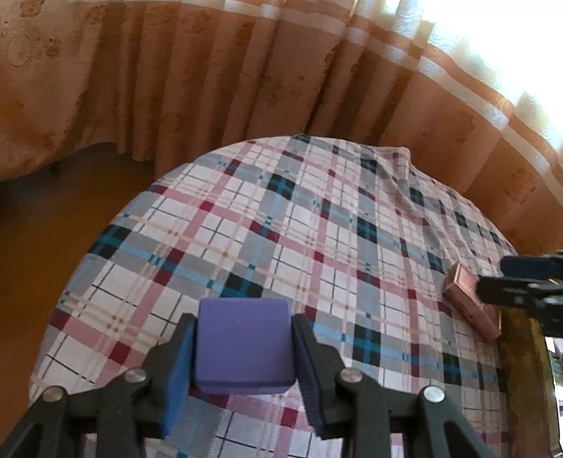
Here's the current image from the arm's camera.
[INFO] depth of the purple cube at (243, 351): 100 millimeters
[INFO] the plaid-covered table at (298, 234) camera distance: 196 millimeters
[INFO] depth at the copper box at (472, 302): 191 millimeters
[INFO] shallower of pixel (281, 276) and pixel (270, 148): pixel (281, 276)
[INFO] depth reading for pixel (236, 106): 673 millimeters
